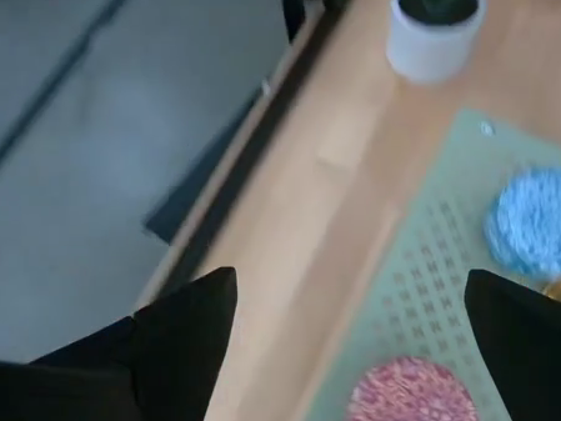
please estimate depth for the pink candle at (411, 396)
Roughly is fine.
Roughly 192 mm
What distance is the surface at (442, 234) from the camera at? Roughly is fine.
Roughly 261 mm
Tell me whether the surface at (80, 261) is closer to the camera than the surface at (481, 148). (yes/no)
No
Camera-wise, the surface at (549, 371) or the surface at (535, 164), which is closer?
The surface at (549, 371)
If I'm looking through this camera, how far away is the surface at (20, 53)? Roughly is fine.
Roughly 1772 mm
Report the point-to-point distance between the pink candle at (411, 396) and the surface at (481, 148). Roughly is fine.
Roughly 181 mm
I need to know if the surface at (61, 74) is closer than 3000 mm to the camera. (yes/no)
Yes
What distance separates the surface at (80, 261) from the surface at (549, 371)? Roughly is fine.
Roughly 1515 mm
